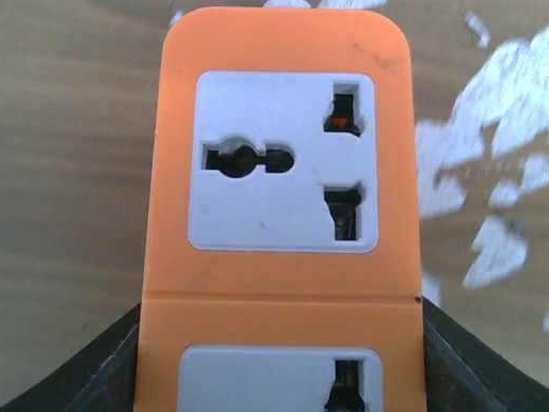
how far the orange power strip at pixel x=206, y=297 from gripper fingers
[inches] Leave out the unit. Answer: 1.1
